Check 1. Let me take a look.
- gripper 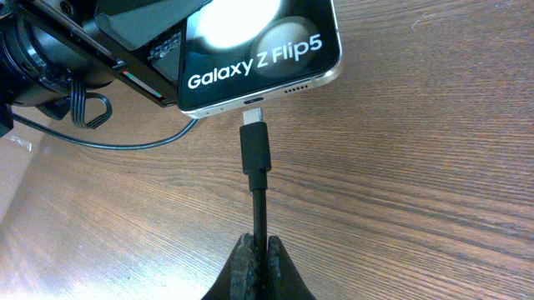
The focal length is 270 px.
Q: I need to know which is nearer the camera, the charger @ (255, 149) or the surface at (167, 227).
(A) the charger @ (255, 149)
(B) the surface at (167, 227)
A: A
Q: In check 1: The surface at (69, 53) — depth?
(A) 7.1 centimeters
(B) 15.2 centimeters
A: B
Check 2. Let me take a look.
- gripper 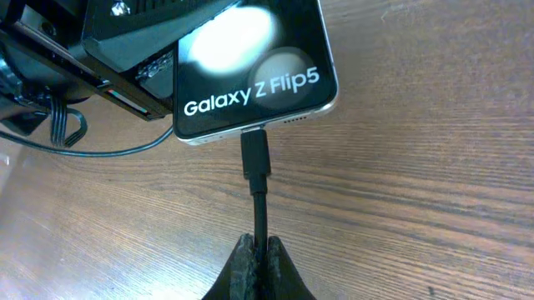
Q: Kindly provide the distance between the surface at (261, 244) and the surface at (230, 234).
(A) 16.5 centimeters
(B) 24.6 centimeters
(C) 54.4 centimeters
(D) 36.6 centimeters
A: A
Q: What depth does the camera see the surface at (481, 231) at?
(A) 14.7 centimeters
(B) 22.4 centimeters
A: A
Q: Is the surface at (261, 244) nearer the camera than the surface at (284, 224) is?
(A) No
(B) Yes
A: B
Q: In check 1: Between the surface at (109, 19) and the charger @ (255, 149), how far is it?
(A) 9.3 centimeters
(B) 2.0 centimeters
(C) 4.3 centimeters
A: A
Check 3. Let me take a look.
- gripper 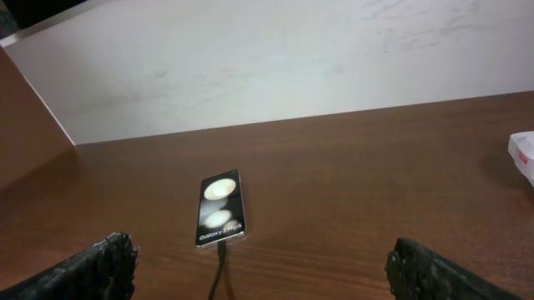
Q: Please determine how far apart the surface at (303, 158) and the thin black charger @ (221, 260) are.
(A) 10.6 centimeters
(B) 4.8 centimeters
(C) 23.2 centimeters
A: C
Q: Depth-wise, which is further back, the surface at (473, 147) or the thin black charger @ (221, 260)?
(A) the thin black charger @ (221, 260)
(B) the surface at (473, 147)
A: B
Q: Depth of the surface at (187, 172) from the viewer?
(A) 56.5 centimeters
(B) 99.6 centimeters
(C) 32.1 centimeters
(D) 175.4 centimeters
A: A
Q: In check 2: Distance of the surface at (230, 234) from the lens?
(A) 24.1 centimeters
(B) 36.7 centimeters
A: A
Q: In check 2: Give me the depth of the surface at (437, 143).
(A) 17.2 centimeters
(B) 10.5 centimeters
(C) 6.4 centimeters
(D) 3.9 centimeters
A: A
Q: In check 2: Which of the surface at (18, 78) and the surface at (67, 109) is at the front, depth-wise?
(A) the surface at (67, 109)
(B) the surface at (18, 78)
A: B
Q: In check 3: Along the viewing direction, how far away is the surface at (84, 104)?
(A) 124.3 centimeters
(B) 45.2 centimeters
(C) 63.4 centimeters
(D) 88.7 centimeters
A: D
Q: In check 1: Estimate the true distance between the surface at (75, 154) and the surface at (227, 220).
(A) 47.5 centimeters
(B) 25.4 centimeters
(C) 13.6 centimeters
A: A
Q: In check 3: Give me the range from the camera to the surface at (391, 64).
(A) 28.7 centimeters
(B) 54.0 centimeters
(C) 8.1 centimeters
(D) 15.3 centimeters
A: B
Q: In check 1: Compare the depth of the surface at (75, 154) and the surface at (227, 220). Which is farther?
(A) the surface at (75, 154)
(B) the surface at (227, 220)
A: A
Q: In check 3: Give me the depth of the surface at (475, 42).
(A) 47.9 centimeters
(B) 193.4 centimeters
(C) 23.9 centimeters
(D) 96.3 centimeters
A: A
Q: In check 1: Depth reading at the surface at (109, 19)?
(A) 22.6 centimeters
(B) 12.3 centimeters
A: B
